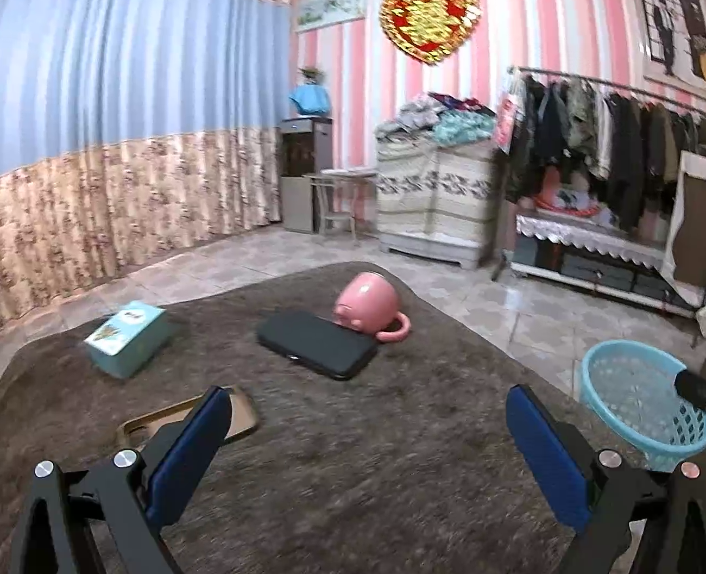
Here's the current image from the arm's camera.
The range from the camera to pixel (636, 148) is 1.2 m.
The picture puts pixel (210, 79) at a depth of 2.2 m.
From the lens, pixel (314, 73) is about 2.6 m away.
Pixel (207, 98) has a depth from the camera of 2.2 m.
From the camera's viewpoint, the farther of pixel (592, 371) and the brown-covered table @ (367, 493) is pixel (592, 371).
